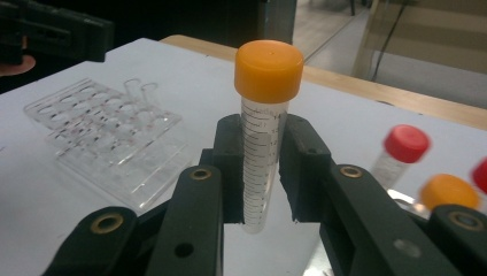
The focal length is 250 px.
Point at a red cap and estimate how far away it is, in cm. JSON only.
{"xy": [407, 143], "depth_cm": 13.3}
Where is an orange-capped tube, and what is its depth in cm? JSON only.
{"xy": [269, 61], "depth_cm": 6.6}
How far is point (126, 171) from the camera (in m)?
0.222
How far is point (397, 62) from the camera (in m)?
2.084
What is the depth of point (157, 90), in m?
0.427
